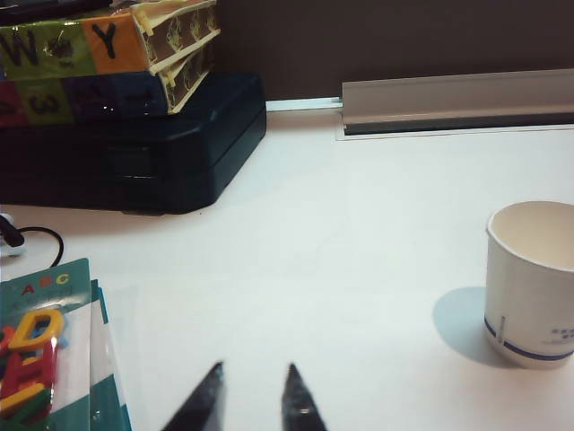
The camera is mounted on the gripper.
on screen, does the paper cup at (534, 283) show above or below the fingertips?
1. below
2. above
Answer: 2.
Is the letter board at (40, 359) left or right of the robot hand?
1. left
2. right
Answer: 1.
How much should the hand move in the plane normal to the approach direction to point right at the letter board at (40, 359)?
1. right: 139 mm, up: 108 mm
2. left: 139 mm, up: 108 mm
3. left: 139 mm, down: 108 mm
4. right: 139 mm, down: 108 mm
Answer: 3.
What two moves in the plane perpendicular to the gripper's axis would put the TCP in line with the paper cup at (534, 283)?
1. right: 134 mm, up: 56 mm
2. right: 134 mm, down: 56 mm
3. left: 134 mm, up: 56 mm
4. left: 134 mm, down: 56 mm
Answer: 2.
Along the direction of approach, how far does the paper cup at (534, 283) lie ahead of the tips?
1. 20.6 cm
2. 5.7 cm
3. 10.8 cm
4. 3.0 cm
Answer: 3.
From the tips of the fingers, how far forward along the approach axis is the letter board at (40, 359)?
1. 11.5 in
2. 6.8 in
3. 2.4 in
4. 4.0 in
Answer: 4.
